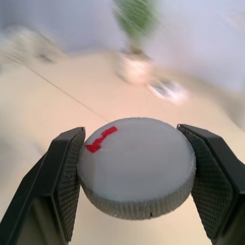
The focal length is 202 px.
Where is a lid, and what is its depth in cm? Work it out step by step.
Position in the image: (137, 165)
Opposite edges: (77, 168), (195, 168)
Size in pixels = 195 - 77 = 118 px
Actual size ~ 4.5 cm
Depth = focal length * actual size / size in pixels = 202 * 4.5 / 118 = 7.7 cm
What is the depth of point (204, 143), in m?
0.075
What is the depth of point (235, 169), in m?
0.062
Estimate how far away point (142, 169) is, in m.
0.074
